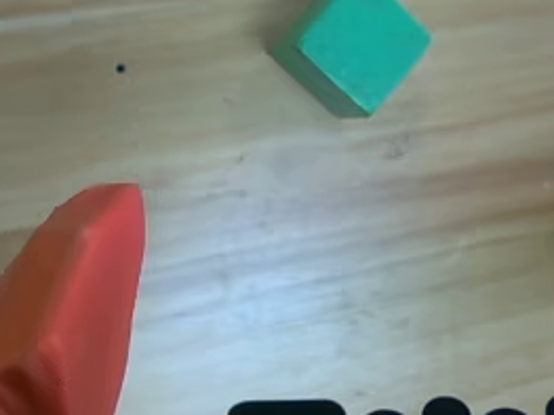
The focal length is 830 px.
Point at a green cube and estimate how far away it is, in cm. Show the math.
Location: (352, 49)
Endpoints: (312, 5), (395, 89)
Size in the image = √((395 − 312)² + (89 − 5)²) = 118 px
True size ≈ 4.4 cm
Distance = focal length × true size / size in the image = 830 × 4.4 / 118 = 30.9 cm
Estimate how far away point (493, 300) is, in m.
0.37
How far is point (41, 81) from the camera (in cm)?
31.1
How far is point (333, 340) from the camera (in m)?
0.35
